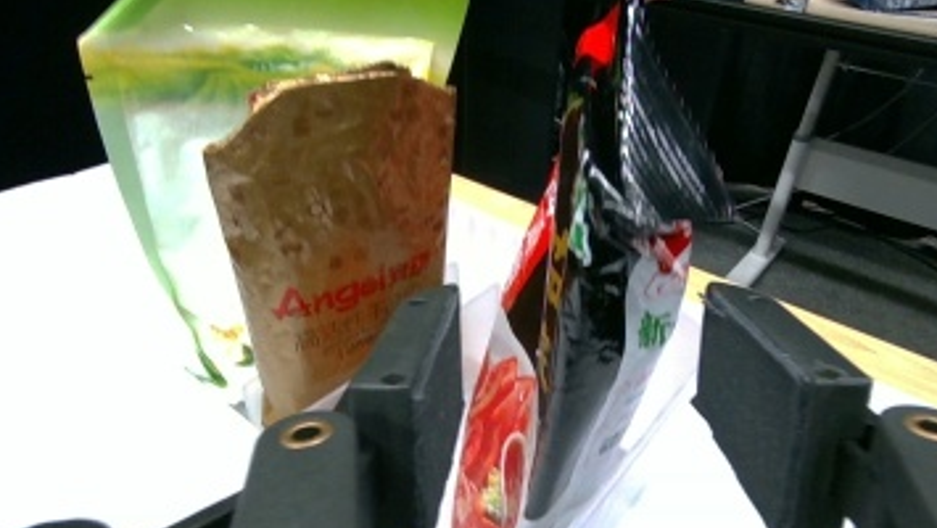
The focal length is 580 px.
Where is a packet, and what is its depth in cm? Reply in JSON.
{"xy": [328, 172], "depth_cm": 18.7}
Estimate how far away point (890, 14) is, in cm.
102.4
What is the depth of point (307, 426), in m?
0.07
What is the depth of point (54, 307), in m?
0.35
